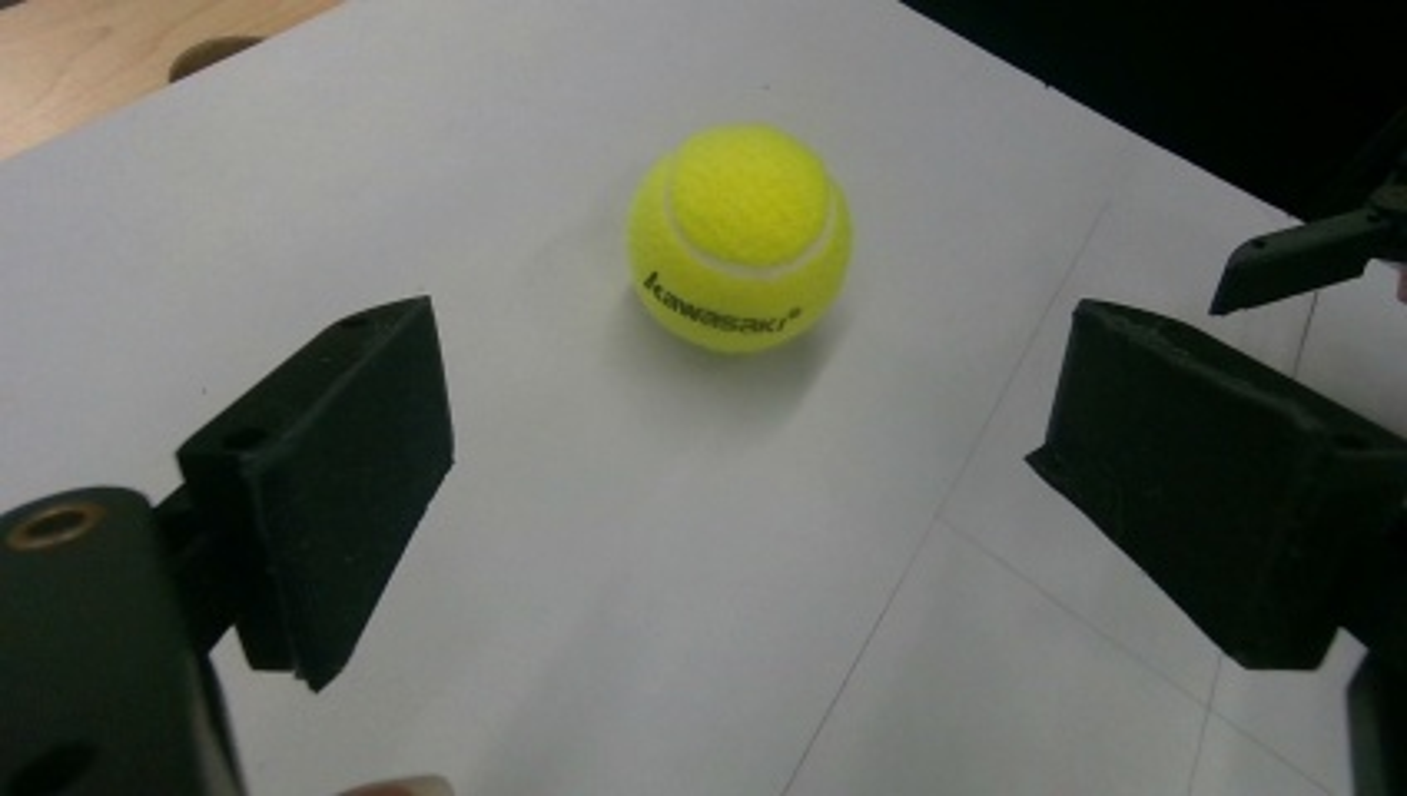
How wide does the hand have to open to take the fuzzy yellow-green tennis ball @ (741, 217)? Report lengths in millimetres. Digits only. 62
